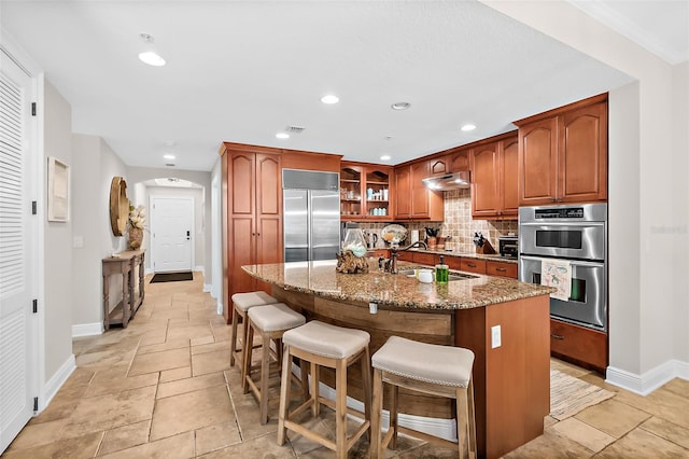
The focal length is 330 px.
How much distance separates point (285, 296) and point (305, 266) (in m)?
0.34

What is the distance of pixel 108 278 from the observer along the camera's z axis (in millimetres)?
4164

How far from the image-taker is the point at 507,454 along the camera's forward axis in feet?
6.04

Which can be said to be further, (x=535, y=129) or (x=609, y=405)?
(x=535, y=129)

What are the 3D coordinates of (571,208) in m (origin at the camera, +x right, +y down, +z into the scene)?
(2.05, -0.19, 2.96)

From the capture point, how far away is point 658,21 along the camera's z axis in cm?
228

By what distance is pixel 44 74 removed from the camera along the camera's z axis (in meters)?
2.41

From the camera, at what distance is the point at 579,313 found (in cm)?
289

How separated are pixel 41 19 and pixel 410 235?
17.3ft

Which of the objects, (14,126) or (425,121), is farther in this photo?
(425,121)

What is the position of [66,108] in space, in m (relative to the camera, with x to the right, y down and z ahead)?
(-2.42, -1.05, 2.84)

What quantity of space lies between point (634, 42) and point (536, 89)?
70 cm

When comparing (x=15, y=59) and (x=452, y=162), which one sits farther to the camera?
(x=452, y=162)

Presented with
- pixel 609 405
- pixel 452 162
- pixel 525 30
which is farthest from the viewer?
pixel 452 162

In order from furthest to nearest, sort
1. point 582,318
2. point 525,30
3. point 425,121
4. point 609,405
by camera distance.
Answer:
point 425,121, point 582,318, point 609,405, point 525,30

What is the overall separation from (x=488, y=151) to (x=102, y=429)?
4.57 meters

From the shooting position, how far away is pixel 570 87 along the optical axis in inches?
102

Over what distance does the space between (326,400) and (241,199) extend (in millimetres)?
3028

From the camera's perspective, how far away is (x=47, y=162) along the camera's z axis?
7.96ft

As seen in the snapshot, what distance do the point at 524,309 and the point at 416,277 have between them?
28.5 inches

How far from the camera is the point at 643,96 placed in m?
2.54

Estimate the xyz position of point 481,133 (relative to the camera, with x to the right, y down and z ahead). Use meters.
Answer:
(1.64, -1.15, 3.92)

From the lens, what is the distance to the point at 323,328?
195 cm
